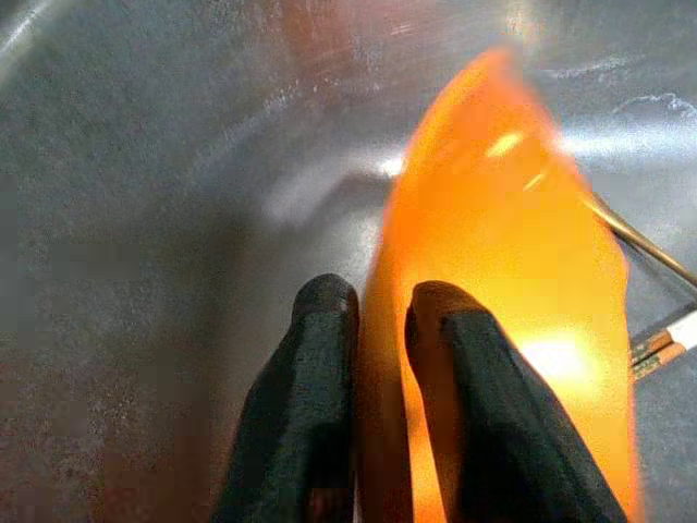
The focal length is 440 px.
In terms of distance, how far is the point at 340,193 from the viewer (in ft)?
0.937

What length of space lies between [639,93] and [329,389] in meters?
0.331

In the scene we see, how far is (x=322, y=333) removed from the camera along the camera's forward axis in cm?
7.2

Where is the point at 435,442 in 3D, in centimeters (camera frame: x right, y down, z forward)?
(1.5, 3.3, 7.6)

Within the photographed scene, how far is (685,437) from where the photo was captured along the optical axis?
7.55 inches

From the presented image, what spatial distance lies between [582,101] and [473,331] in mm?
285

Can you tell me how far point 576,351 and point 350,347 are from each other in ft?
0.483

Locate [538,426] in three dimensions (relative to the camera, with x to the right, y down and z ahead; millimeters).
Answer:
(27, 24, 61)

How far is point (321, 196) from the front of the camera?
28.2 centimetres

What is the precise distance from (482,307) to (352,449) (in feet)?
0.114

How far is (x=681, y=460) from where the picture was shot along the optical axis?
0.618 ft

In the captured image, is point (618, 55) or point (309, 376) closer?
point (309, 376)

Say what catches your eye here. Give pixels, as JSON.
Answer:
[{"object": "small orange plate", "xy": [511, 284]}]

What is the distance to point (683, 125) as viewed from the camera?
30.3 centimetres

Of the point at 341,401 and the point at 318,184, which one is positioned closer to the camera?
the point at 341,401

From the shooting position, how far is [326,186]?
28.4 cm

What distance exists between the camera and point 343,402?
2.44 inches

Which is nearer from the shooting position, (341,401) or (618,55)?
(341,401)
